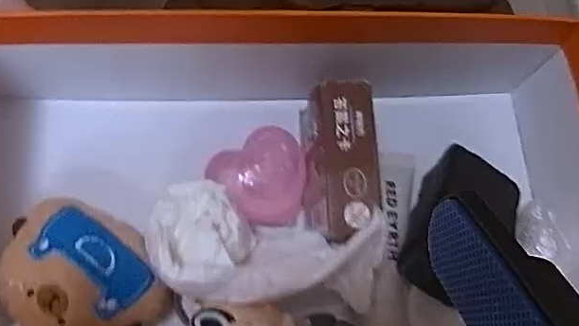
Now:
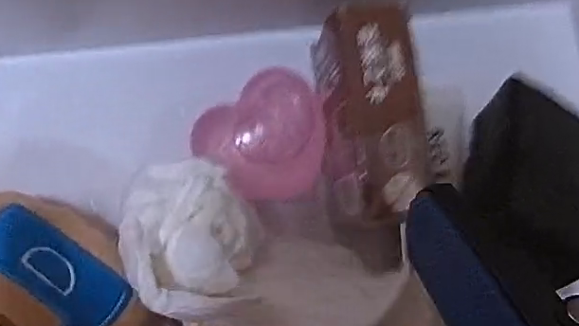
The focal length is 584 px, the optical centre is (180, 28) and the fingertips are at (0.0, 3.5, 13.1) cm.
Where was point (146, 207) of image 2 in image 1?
[166, 212]
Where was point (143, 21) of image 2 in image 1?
[173, 82]
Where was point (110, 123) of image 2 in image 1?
[140, 155]
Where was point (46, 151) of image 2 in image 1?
[90, 171]
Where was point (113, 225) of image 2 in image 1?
[138, 230]
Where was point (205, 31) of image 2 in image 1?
[219, 95]
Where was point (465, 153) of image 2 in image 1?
[413, 200]
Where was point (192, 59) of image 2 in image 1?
[208, 114]
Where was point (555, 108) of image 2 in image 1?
[489, 169]
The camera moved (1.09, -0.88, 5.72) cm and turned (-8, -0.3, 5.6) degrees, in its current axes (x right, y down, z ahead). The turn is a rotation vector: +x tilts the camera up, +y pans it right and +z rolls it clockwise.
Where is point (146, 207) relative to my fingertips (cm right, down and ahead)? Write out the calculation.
Match in image 1: (166, 212)
Lens distortion: small
Corrected for the turn = (166, 212) rotated by (8, 0.3, -5.6) degrees = (183, 126)
Disparity in y = 126 - 207 = -81 px
Pixels from centre = 126 - 28 = 98 px
Depth = (focal length × move down - pixels from centre × move ahead) / disparity = (584 × (-0.88) - 98 × 5.72) / (-81) = (-513.92 - 560.56) / (-81) = -1074.48 / (-81) = 13.3 cm
Right of the camera = (x - centre x) × depth / focal length = (146 - 180) × 13.3 / 584 = -0.8 cm
Down from the camera = (y - centre y) × depth / focal length = (207 - 28) × 13.3 / 584 = 4.1 cm
From the fingertips = (right, down, depth) - fingertips = (-0.8, 4.1, 13.3) - (0.0, 3.5, 13.1) = (-0.8, 0.6, 0.2) cm
Between the fingers? yes
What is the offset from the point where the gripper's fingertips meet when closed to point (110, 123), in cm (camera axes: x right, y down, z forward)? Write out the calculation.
Match in image 1: (140, 155)
Lens distortion: small
Corrected for the turn = (140, 155) rotated by (8, 0.3, -5.6) degrees = (152, 75)
Disparity in y = 75 - 123 = -48 px
Pixels from centre = 75 - 28 = 47 px
Depth = (focal length × move down - pixels from centre × move ahead) / disparity = (584 × (-0.88) - 47 × 5.72) / (-48) = (-513.92 - 268.84) / (-48) = -782.76 / (-48) = 16.3 cm
Right of the camera = (x - centre x) × depth / focal length = (110 - 180) × 16.3 / 584 = -2.0 cm
Down from the camera = (y - centre y) × depth / focal length = (123 - 28) × 16.3 / 584 = 2.7 cm
From the fingertips = (right, down, depth) - fingertips = (-2.0, 2.7, 16.3) - (0.0, 3.5, 13.1) = (-2.0, -0.8, 3.2) cm
Between the fingers? no
